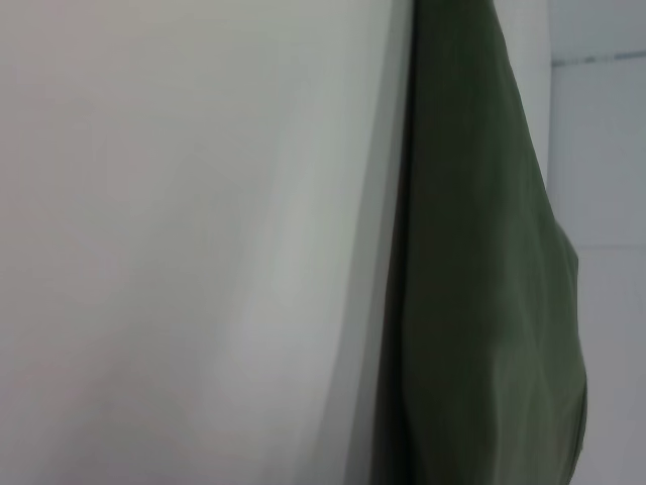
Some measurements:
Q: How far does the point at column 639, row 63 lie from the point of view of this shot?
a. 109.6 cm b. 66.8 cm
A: a.
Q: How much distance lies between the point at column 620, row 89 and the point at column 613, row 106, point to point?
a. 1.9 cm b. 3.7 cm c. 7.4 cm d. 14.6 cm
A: b.
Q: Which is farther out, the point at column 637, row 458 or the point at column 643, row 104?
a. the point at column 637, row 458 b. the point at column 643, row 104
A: b.
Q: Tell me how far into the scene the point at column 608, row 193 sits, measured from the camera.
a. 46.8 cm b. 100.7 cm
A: b.
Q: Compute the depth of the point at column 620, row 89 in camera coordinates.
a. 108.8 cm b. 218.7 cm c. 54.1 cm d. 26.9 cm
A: a.
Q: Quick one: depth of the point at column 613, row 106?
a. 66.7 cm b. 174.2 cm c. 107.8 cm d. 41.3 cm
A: c.
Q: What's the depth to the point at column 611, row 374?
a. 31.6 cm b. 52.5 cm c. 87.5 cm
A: c.
